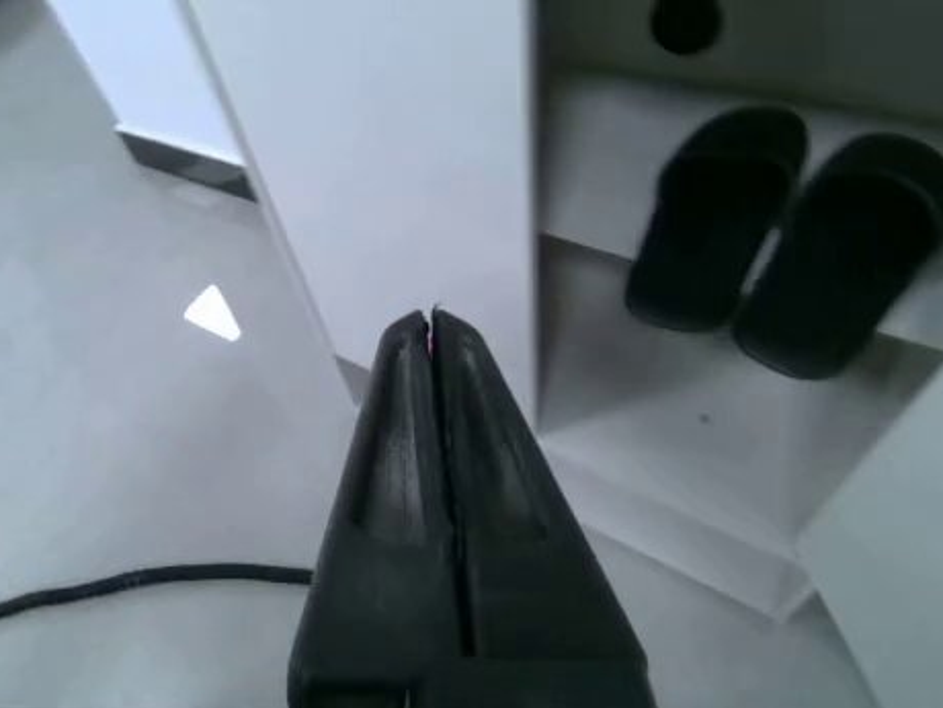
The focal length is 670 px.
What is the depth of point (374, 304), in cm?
73.2
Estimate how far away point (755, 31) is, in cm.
52.3
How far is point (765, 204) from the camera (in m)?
0.495
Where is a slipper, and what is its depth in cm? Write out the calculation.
Position in the image: (874, 216)
Endpoints: (762, 362), (927, 146)
Span in pixels = sqrt((927 - 762)^2 + (362 - 146)^2) = 272 px
Physical span ≈ 17.9 cm
Distance from the camera = focal length * physical span / span in pixels = 670 * 17.9 / 272 = 44.1 cm
